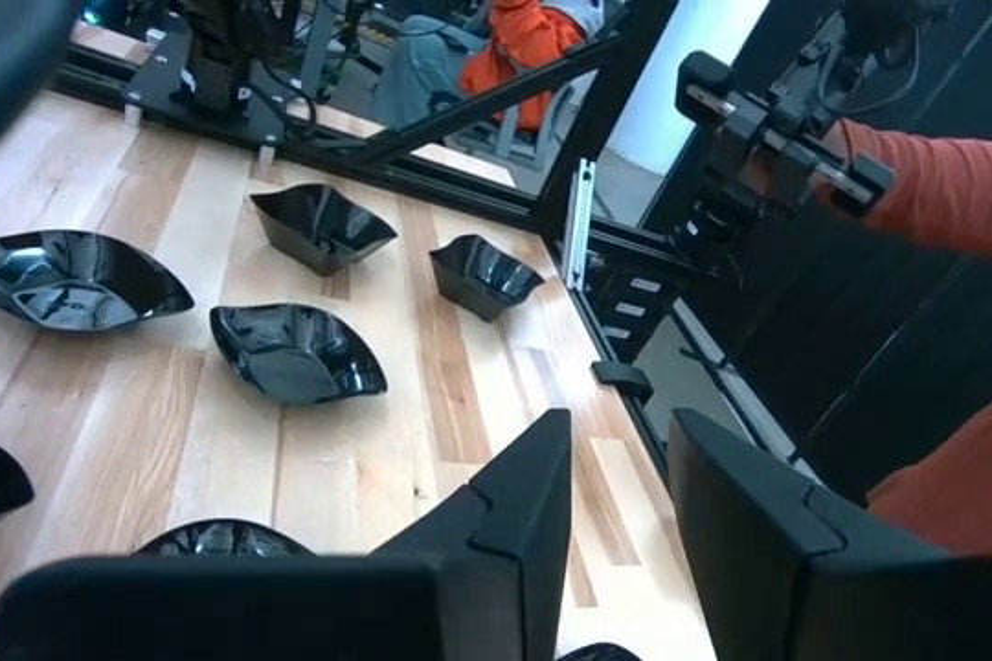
Question: my fingertips and the glossy black teardrop-shaped mini plate at <70, 278>, less than 11 inches apart? Return JSON.
Answer: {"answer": false}

